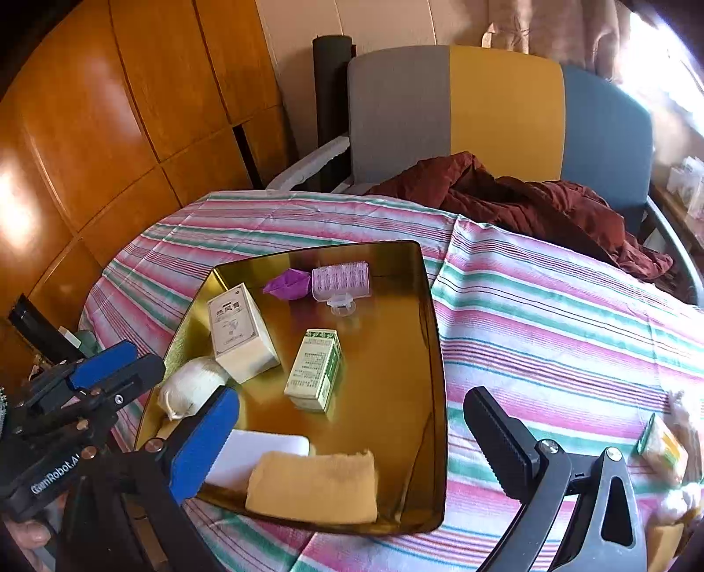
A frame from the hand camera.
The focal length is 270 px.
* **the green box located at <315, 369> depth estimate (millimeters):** 229
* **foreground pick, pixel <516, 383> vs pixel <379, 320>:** pixel <516, 383>
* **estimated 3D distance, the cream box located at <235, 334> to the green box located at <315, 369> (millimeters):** 89
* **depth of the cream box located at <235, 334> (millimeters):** 248
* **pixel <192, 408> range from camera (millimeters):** 207
